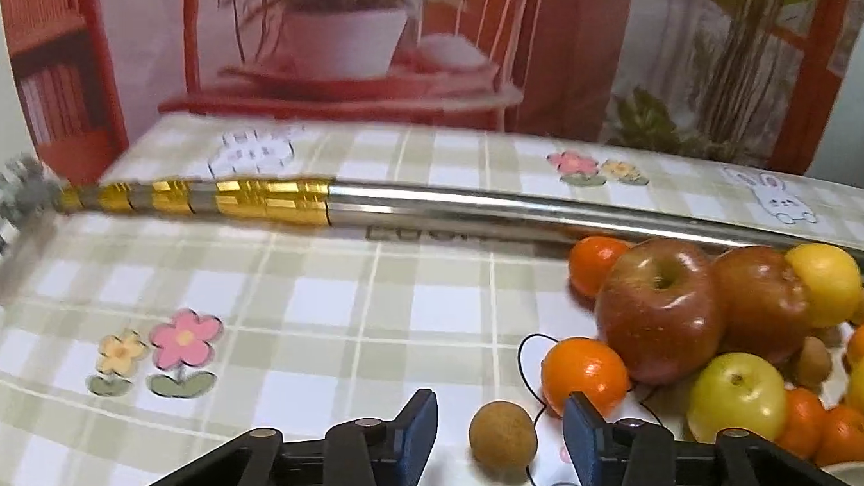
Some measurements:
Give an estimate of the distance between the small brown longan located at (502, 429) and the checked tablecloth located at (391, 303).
98 millimetres
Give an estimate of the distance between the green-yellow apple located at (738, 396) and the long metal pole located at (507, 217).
158 millimetres
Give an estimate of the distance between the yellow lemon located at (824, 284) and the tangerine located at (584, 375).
172 millimetres
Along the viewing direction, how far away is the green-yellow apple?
177 millimetres
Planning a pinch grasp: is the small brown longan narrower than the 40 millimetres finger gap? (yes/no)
Yes
